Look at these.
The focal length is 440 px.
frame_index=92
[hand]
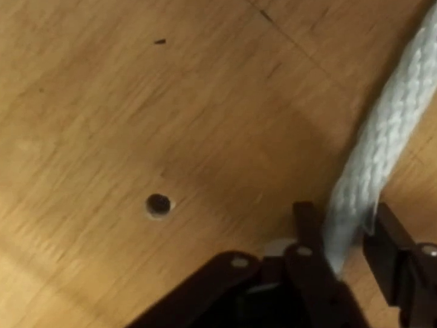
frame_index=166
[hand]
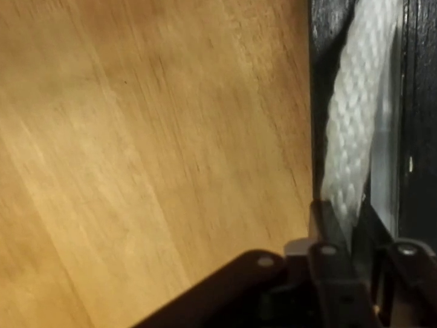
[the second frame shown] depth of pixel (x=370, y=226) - 142 mm
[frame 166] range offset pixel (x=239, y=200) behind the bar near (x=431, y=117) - 82 mm
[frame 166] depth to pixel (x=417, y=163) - 201 mm
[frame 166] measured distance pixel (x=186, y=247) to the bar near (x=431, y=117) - 169 mm
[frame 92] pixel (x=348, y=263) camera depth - 173 mm
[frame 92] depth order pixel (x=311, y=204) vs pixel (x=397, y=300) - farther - pixel (x=311, y=204)
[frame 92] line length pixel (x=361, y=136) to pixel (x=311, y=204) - 31 mm
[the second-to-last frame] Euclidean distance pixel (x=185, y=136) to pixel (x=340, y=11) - 72 mm
